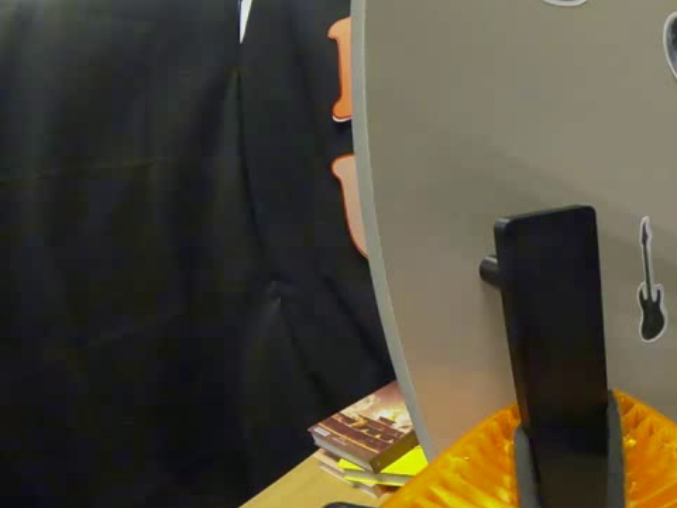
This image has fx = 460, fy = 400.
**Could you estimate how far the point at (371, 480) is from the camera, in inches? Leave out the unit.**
21.3

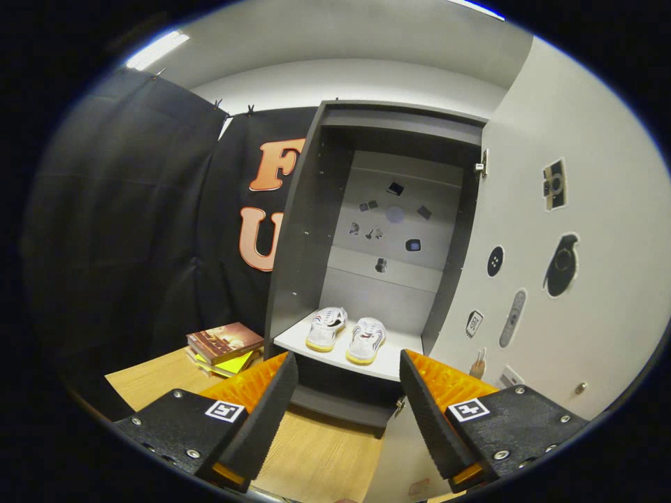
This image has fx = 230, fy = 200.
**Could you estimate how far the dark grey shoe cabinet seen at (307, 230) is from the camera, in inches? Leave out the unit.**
20.7

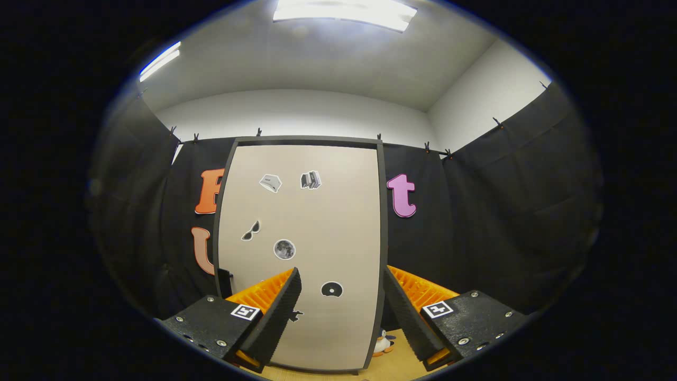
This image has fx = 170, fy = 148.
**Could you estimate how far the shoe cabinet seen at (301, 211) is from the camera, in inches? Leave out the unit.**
13.4

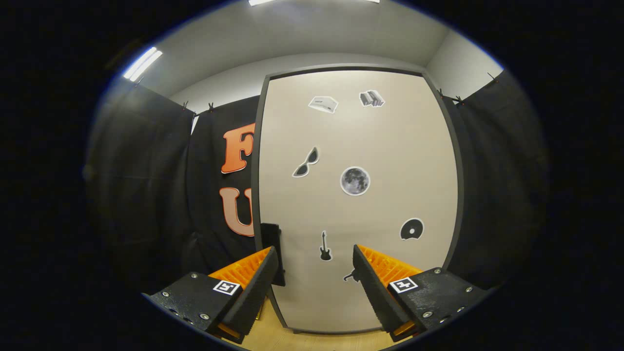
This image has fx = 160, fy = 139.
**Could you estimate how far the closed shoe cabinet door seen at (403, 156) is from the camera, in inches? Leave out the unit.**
8.9

